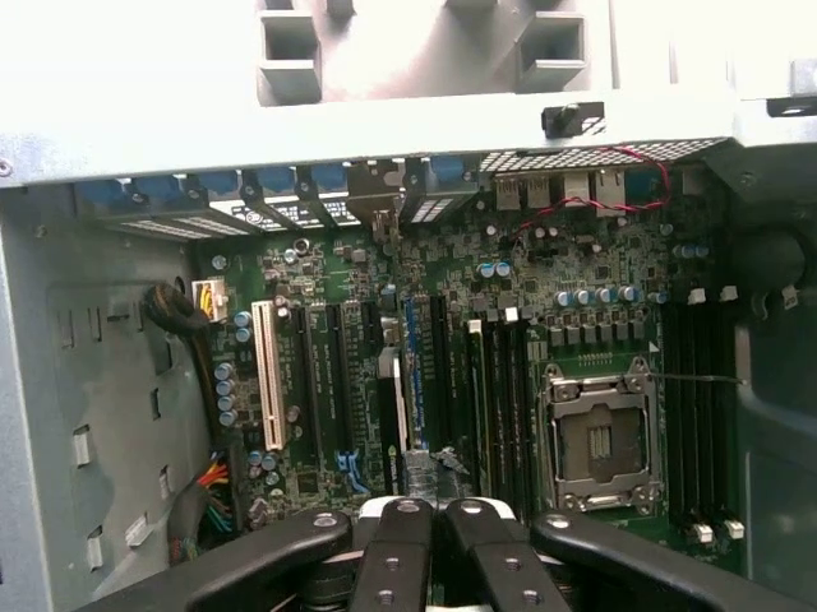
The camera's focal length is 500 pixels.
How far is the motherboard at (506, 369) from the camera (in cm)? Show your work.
Physical span ≈ 29.3 cm
Edges: (214, 365), (694, 373)
Apparent span = √((694 - 214)² + (373 - 365)²) = 480 px
Depth = focal length · physical span / apparent span = 500 · 29.3 / 480 = 30.5 cm
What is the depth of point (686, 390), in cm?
31.3
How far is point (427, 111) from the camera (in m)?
0.15
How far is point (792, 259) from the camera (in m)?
0.26
